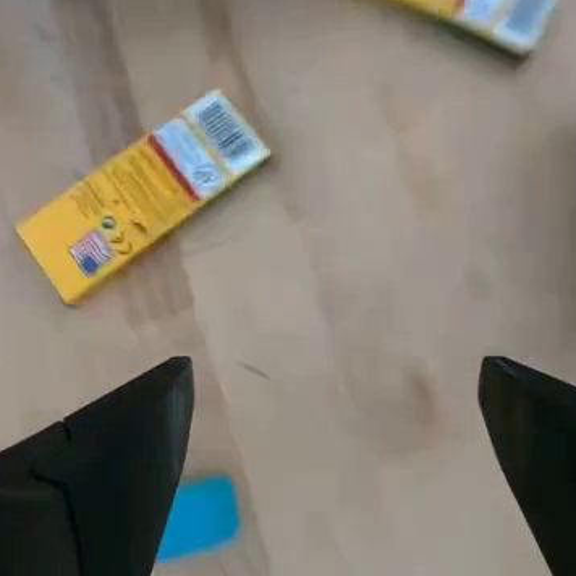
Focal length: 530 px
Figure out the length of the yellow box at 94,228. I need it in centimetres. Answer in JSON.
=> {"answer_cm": 9.7}
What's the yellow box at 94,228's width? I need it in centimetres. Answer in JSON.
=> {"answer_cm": 3.7}
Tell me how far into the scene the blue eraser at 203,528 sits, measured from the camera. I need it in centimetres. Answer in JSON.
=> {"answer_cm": 18.9}
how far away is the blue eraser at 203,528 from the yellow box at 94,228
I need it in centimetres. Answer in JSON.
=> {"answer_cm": 12.0}
